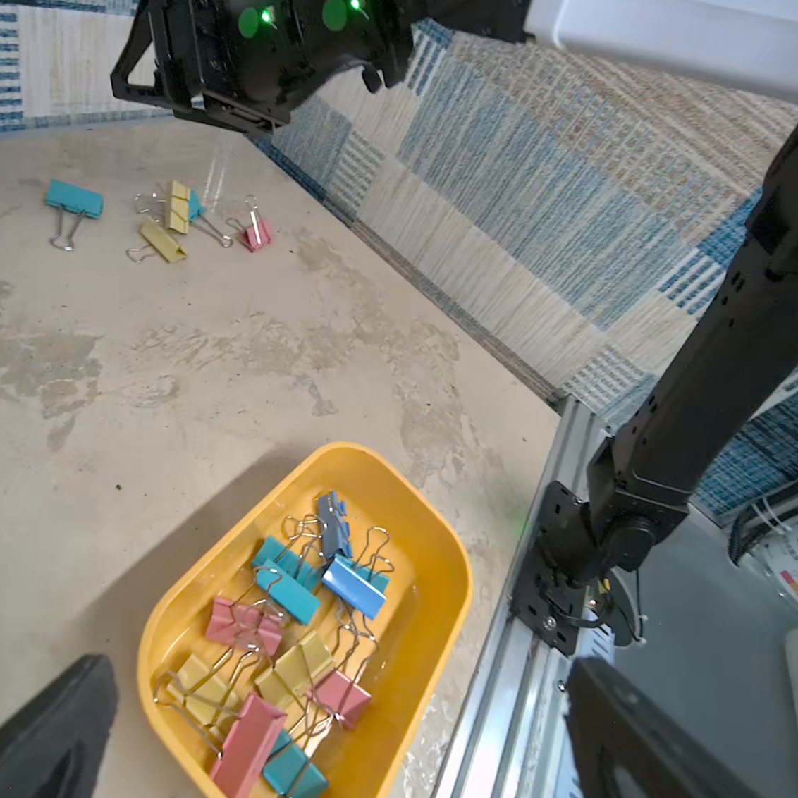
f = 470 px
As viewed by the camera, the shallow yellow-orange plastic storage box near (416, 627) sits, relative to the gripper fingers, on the right.
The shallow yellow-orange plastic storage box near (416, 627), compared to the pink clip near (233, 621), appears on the right side in the image.
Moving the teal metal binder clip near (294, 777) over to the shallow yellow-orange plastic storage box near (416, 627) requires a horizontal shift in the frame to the right.
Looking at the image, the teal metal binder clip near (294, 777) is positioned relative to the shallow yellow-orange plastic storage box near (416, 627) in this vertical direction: down.
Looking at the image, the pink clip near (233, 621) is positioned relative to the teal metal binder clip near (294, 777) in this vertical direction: up.
